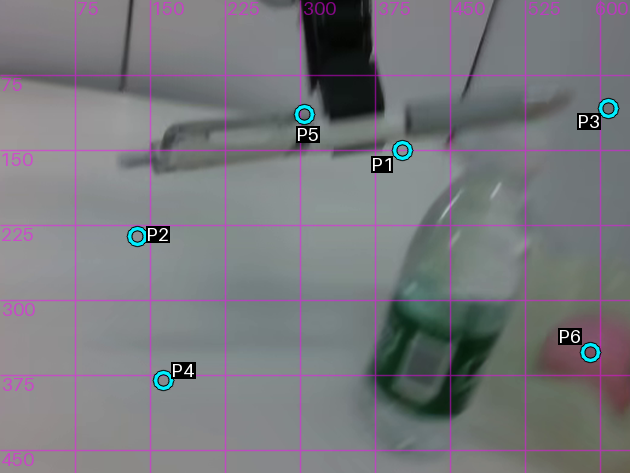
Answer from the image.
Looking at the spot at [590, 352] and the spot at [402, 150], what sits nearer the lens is the spot at [590, 352].
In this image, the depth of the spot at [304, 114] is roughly 89.7 centimeters.
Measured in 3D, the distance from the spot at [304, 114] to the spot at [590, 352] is 53.5 centimeters.
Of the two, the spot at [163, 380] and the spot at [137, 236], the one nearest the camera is the spot at [163, 380].
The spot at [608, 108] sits 66.8 centimeters from the camera.
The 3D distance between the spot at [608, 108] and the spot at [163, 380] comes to 48.2 centimeters.
